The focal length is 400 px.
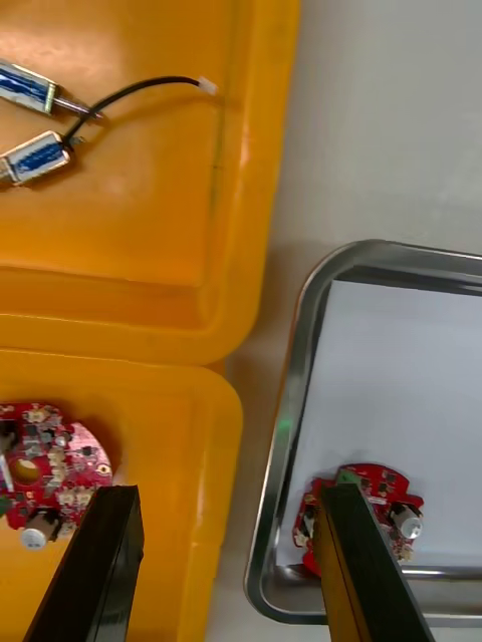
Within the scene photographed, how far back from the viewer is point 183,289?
8.80 inches

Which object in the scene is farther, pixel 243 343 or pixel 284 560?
pixel 284 560

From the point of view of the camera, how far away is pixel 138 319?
0.558ft

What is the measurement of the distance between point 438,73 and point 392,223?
81 mm

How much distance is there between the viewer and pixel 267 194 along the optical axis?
0.499 ft

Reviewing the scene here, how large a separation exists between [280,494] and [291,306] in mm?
128

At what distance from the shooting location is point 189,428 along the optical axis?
243 mm

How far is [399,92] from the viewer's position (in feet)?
0.691

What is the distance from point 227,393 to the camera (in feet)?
0.568

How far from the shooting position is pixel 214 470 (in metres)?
0.183

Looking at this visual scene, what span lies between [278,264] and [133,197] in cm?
8.9

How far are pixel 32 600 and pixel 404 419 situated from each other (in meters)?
0.284

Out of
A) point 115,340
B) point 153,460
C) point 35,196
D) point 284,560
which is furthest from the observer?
point 284,560

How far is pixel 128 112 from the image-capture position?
199 millimetres

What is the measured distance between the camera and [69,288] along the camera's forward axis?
201 millimetres

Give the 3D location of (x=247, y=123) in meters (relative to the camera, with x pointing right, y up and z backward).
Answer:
(0.006, 0.069, -0.145)

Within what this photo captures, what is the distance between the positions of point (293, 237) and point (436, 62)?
0.118 meters

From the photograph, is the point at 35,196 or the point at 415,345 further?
the point at 415,345

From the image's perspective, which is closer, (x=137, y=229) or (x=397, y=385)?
(x=137, y=229)

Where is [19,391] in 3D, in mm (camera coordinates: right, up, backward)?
(-125, -47, -230)

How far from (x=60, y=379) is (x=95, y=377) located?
0.048ft

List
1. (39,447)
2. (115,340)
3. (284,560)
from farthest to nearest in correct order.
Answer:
(284,560) > (39,447) > (115,340)

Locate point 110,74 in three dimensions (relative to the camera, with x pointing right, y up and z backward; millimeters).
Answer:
(-60, 117, -194)
